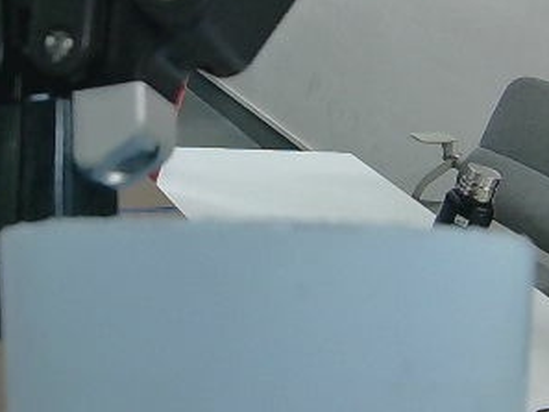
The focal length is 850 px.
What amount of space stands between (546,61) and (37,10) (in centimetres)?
287.7

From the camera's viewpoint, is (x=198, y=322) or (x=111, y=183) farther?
(x=111, y=183)

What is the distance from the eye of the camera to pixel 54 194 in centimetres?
14.3

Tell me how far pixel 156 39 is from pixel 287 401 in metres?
0.066

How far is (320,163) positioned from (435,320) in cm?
160.0

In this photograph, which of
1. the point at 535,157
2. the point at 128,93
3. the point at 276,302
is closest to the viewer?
the point at 276,302

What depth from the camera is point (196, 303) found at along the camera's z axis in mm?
100

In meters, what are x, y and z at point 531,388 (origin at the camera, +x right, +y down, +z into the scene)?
(0.339, 0.241, 1.206)

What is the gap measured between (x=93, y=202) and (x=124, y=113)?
0.019 meters

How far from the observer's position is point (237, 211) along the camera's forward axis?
1.368m

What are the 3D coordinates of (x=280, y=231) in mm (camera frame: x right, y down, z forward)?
(1, 3, 100)

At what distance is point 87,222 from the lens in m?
0.102

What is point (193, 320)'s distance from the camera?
10.1 cm

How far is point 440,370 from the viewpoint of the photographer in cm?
10.4

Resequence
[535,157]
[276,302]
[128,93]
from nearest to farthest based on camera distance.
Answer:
[276,302], [128,93], [535,157]

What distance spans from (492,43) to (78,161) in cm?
300.4

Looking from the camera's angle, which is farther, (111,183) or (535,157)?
(535,157)

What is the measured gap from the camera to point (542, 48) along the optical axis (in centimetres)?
284.2

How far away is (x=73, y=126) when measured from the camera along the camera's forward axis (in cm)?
14.2

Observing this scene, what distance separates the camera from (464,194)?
4.034 ft

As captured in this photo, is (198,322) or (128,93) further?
(128,93)

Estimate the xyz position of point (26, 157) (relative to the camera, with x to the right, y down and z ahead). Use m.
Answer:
(-0.042, -0.008, 0.142)
